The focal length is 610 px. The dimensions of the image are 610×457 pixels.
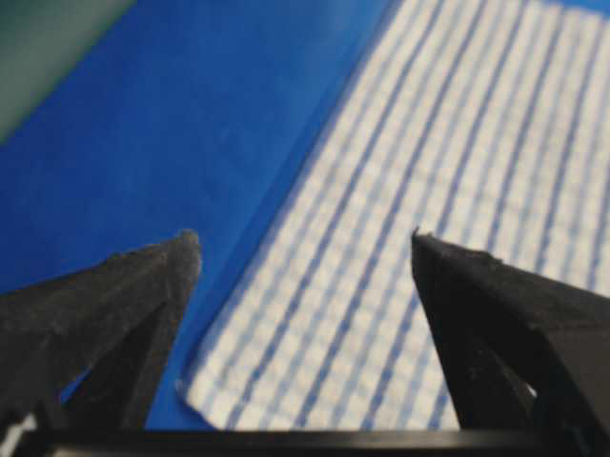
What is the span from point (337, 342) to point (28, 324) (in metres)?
0.194

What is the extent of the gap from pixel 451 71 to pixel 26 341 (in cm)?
34.3

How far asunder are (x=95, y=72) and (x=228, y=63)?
84mm

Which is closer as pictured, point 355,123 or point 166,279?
point 166,279

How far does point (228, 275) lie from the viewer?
11.62 inches

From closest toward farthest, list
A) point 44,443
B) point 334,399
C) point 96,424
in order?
point 44,443 → point 96,424 → point 334,399

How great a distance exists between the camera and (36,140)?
0.348m

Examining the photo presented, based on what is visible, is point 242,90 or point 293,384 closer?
point 293,384

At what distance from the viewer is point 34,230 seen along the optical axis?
0.309 m

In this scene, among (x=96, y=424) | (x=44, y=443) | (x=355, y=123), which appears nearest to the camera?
(x=44, y=443)

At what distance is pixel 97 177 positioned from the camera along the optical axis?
0.331 meters

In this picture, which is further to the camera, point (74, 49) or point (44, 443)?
point (74, 49)

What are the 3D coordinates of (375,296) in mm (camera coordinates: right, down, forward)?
(38, 34, 288)

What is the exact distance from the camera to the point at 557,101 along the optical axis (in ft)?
1.203

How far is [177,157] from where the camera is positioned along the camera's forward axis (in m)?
0.339

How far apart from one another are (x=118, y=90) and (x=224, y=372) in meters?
0.197

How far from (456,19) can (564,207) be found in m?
0.164

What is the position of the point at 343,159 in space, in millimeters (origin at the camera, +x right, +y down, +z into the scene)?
(28, -36, 339)

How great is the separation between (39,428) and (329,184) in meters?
0.253

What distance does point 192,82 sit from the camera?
37.7 cm

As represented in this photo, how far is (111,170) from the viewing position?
0.334 meters

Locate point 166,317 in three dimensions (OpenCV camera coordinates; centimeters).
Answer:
(-3.0, 2.2, 14.4)

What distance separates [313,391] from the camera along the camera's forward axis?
10.35 inches
